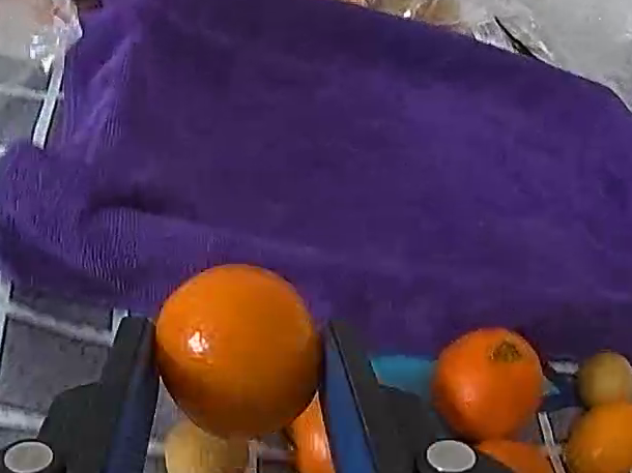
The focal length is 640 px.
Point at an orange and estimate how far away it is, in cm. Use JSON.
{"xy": [237, 355], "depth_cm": 10.4}
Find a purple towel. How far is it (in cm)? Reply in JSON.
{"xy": [433, 182], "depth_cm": 31.4}
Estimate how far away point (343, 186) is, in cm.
29.4
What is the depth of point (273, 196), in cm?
27.4
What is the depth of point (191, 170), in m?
0.257
